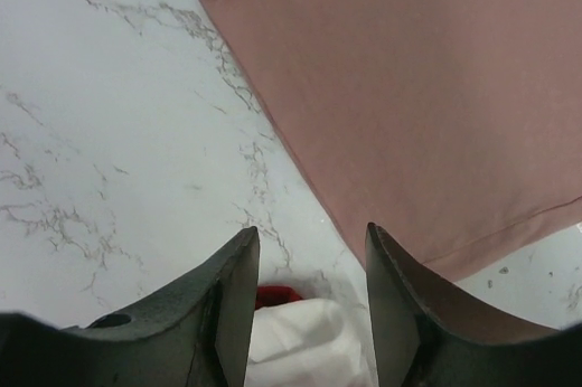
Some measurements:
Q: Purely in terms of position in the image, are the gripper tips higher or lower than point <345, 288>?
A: higher
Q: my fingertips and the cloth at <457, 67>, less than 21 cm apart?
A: yes
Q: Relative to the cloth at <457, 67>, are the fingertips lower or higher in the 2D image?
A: lower
